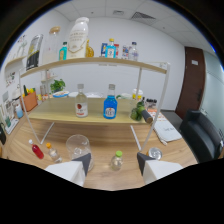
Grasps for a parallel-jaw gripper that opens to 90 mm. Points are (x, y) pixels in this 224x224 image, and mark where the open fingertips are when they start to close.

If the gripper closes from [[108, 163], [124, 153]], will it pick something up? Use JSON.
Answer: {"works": true}

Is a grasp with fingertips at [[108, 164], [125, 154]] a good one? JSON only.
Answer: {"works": true}

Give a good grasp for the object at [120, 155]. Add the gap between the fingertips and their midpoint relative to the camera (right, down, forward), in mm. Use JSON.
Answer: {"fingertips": [[108, 164], [125, 153]], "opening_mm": 67, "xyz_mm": [16, 138, 234]}

